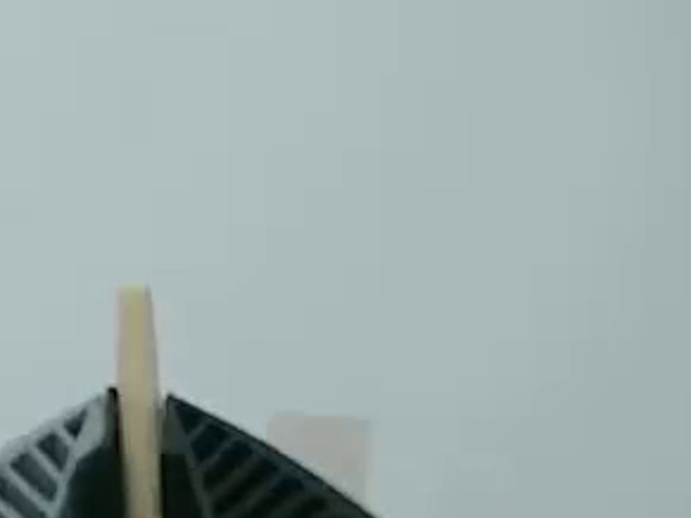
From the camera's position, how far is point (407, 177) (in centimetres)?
56.2

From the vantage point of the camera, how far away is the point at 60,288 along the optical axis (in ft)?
1.694

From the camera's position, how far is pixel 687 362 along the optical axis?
23.84 inches

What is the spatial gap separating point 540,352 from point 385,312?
8.7 cm

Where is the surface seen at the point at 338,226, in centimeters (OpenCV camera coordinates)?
(-0.4, -1.7, 55.4)

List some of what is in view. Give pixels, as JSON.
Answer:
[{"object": "chopstick", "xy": [138, 348]}]

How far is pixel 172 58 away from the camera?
20.88 inches

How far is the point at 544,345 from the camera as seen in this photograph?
58.5 cm

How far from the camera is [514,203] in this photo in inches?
22.72

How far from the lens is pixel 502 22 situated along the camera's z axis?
57.1 centimetres

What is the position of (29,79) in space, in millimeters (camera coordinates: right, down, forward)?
(-155, -88, 513)

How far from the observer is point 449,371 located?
57.2cm

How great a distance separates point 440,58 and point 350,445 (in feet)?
0.675

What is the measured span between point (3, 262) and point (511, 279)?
0.263 metres

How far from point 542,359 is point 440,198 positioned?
0.335 ft

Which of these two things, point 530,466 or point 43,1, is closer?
point 43,1
